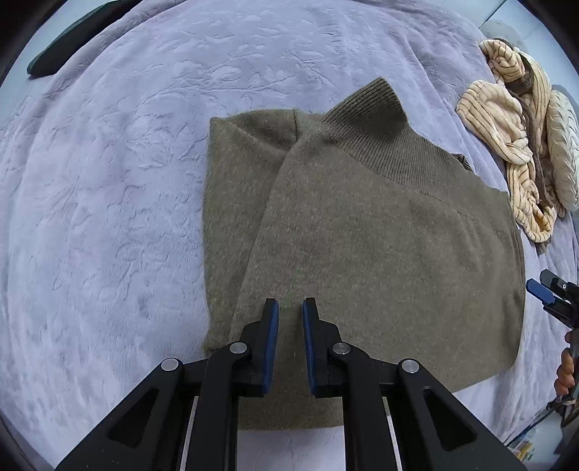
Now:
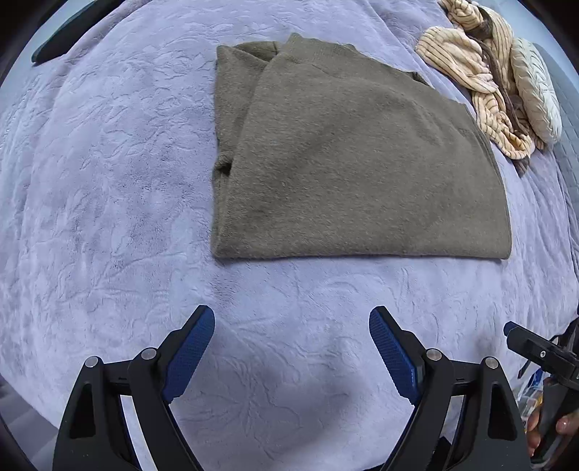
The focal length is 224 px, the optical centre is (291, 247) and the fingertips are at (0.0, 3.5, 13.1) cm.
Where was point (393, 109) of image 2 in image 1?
[440, 229]
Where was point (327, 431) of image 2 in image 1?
out of view
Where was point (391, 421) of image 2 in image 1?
out of view
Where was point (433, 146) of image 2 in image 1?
[471, 274]
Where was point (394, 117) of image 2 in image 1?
[440, 241]
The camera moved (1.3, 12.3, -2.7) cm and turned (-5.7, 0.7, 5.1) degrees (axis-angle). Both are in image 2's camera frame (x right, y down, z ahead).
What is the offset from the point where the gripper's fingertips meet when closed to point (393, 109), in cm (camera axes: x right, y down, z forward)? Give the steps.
Match in image 1: (440, 229)
Lens distortion: too large to triangulate
Estimated depth: about 20.7 cm
Right of the camera: about 12.1 cm
Down from the camera: about -16.3 cm
Offset = (right, down, depth) - fingertips = (12.1, -16.3, 20.7) - (0.0, 3.5, 13.1) = (12.1, -19.8, 7.6) cm
Between the fingers? no
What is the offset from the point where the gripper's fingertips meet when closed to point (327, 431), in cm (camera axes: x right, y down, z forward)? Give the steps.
Match in image 1: out of view, so can't triangulate
Estimated depth: about 15.6 cm
Right of the camera: about 3.4 cm
Down from the camera: about 17.3 cm
Offset = (right, down, depth) - fingertips = (3.4, 17.3, 15.6) - (0.0, 3.5, 13.1) = (3.4, 13.8, 2.5) cm
Between the fingers? no
